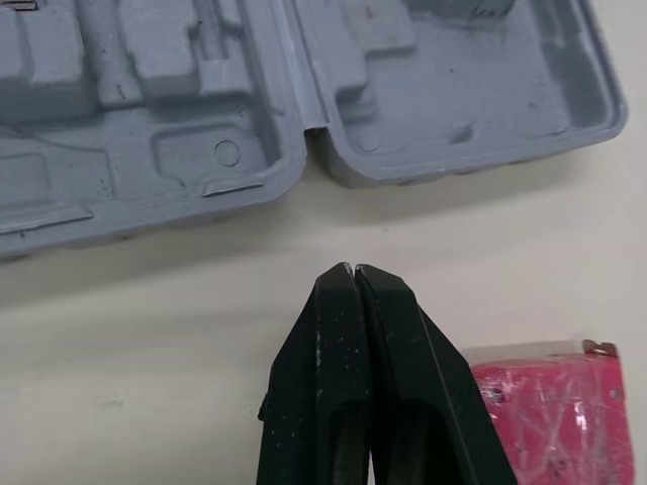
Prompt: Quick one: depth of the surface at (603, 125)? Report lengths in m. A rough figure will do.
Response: Somewhere near 0.14 meters.

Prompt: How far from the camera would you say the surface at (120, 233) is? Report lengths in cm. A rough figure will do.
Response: Depth: 9 centimeters.

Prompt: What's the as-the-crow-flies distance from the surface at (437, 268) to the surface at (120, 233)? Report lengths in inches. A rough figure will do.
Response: About 4 inches apart.

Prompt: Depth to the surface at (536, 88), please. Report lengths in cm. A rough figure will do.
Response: 16 centimeters.

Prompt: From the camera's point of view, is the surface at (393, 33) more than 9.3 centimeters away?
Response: Yep

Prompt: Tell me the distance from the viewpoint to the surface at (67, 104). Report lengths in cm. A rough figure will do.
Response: Somewhere near 10 centimeters.

